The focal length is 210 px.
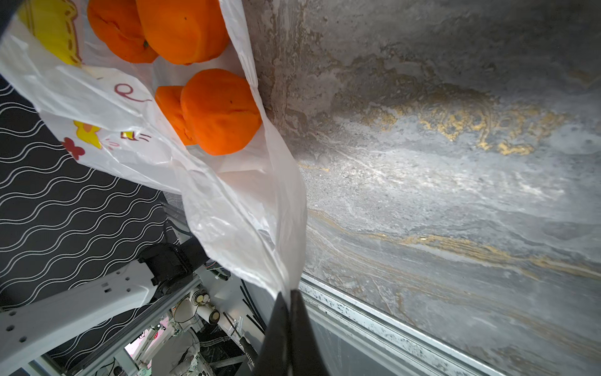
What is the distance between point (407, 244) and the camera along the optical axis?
17.6 centimetres

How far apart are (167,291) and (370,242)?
0.400m

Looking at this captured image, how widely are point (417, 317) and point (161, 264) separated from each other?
43.8 cm

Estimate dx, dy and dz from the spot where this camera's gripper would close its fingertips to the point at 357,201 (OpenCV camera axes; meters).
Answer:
(0.060, -0.036, 0.095)

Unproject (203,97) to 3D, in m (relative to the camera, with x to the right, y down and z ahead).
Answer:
(-0.076, -0.070, 0.182)

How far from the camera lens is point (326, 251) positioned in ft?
0.812

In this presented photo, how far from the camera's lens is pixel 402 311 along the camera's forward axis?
0.208 m

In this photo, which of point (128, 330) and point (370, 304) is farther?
point (128, 330)

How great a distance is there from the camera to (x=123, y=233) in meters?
0.623

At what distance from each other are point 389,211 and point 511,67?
10.7cm

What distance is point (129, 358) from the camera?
0.703 m

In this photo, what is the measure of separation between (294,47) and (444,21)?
0.333 feet

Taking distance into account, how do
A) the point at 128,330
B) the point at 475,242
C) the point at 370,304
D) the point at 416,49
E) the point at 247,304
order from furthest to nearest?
the point at 128,330
the point at 247,304
the point at 370,304
the point at 475,242
the point at 416,49

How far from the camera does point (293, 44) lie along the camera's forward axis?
0.170 metres

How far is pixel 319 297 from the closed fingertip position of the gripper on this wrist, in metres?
0.226

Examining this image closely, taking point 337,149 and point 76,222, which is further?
point 76,222

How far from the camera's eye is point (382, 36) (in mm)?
131

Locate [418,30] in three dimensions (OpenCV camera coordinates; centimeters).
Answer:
(7.2, -8.1, 11.9)

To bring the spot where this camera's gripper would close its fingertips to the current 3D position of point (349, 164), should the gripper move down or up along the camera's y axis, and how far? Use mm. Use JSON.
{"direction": "up", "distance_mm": 67}

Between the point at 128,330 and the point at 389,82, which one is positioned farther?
the point at 128,330

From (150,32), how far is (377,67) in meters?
0.176

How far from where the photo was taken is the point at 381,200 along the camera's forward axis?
0.175m

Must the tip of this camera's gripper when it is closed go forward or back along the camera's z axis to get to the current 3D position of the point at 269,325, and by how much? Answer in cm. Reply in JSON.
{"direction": "back", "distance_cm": 2.2}

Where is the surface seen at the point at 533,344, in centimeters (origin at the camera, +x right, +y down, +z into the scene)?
(16.7, 10.3, 14.5)

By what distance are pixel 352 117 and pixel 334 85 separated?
27 mm

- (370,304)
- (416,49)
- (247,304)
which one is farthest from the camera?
(247,304)

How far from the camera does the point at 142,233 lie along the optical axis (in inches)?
26.02
